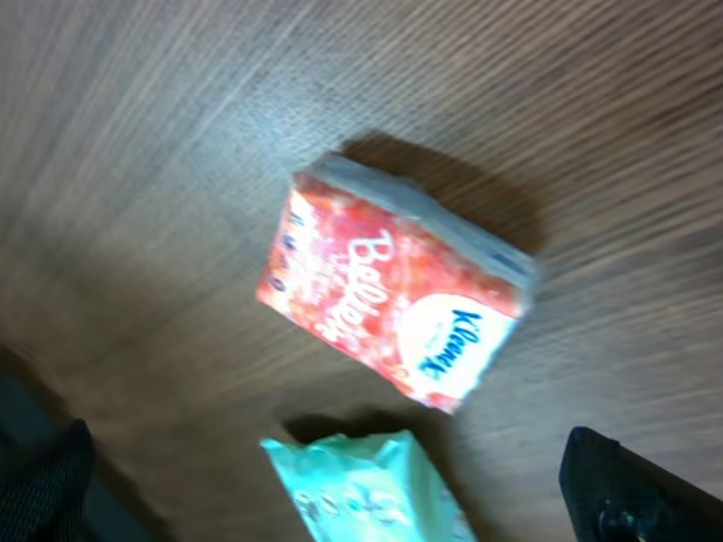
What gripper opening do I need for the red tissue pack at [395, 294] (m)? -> 0.071 m.
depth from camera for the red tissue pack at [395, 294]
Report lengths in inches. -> 5.4 in.
